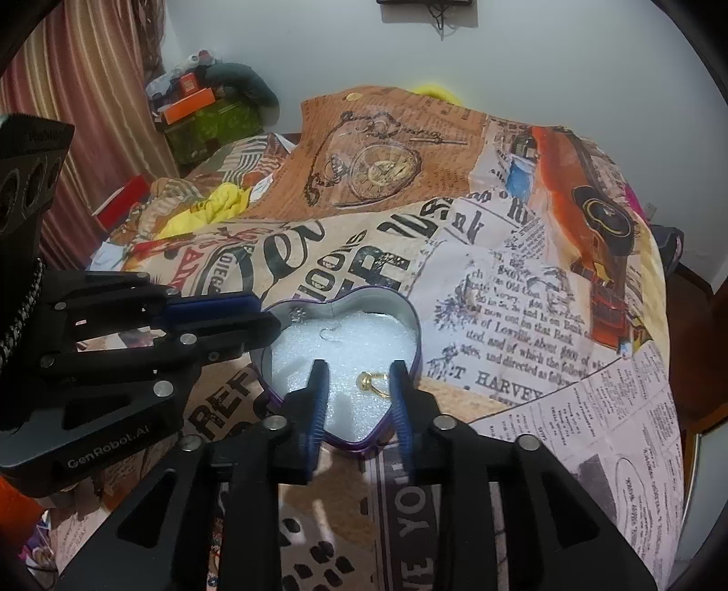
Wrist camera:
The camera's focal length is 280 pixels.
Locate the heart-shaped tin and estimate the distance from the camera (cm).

column 412, row 325, 16.3 centimetres

